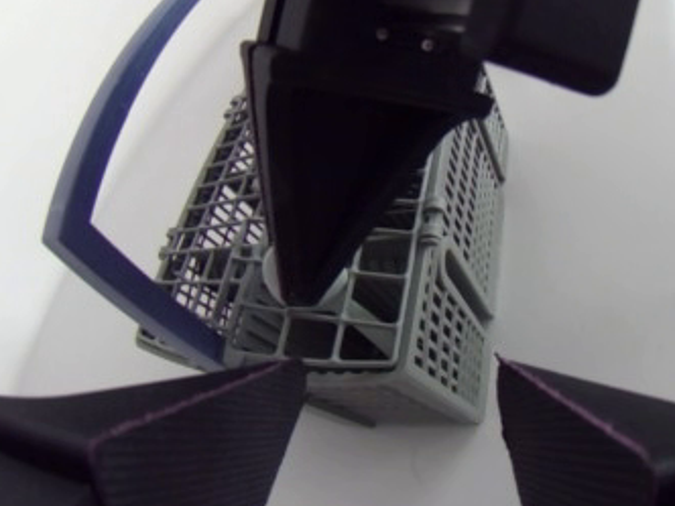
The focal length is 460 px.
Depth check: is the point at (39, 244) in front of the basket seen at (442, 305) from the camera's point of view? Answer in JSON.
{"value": false}
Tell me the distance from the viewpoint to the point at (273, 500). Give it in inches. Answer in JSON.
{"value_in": 10.5}
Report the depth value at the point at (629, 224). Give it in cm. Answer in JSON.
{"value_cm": 23.5}
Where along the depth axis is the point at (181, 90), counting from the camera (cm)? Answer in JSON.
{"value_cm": 68.3}
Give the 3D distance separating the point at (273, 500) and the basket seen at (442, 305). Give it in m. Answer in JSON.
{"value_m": 0.182}
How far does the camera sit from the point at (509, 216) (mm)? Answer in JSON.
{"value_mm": 281}
